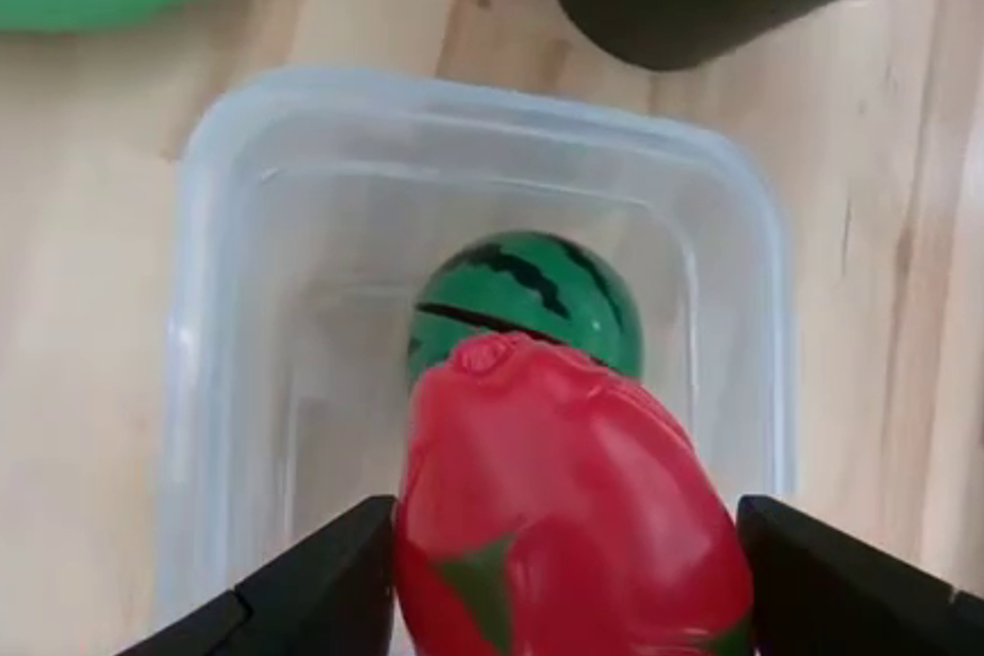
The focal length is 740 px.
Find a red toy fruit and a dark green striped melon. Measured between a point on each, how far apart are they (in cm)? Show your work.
Red toy fruit: at (575, 572), depth: about 8.4 cm
Dark green striped melon: at (525, 283), depth: about 16.8 cm
Offset in the image plane: about 4.6 cm
Depth offset = 16.8 - 8.4 = 8.4 cm
Distance = sqrt(offset in the image plane^2 + depth offset^2) = sqrt(4.6^2 + 8.4^2) = 9.6 cm
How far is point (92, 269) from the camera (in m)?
0.195
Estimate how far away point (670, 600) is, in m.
0.084
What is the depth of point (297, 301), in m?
0.210
